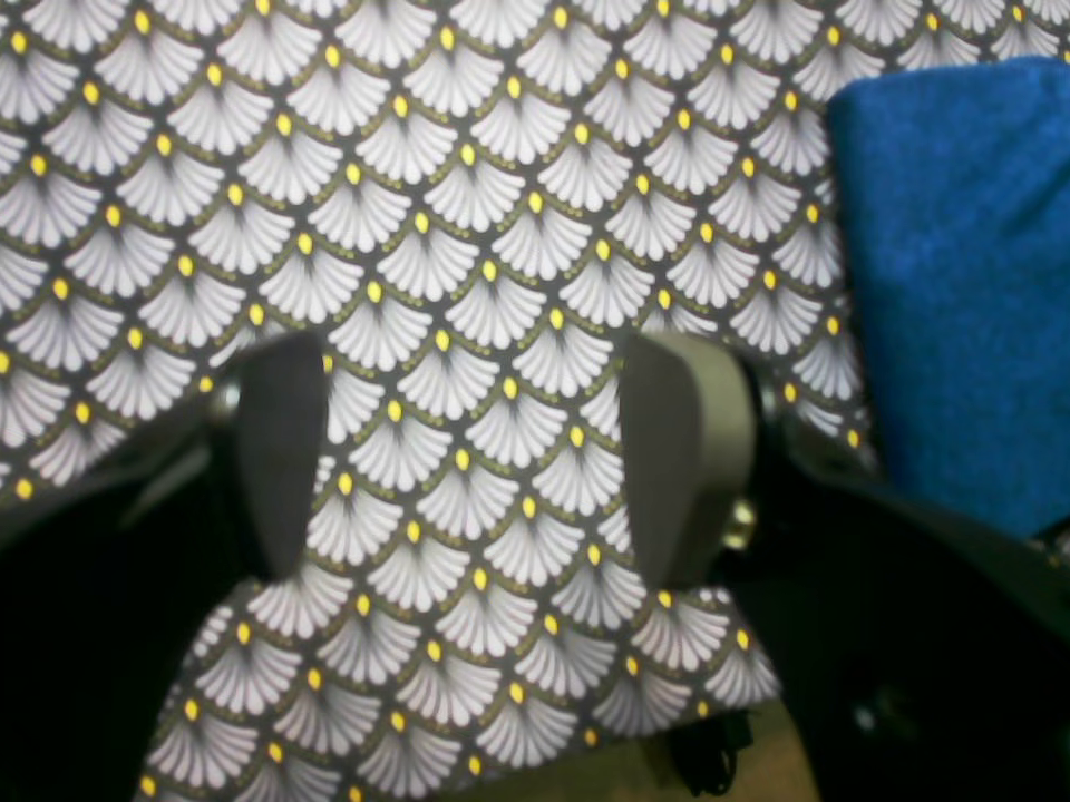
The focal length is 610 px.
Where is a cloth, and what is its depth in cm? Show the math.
Pixel: (1010, 159)
Edges: (998, 63), (1053, 522)
Size in the image = √((1053 - 998)² + (522 - 63)²) = 462 px
Actual size ≈ 15.3 cm
Distance from the camera = focal length × actual size / size in the image = 610 × 15.3 / 462 = 20.2 cm
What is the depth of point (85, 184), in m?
0.193
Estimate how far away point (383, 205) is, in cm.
19.9
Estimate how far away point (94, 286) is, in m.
0.193
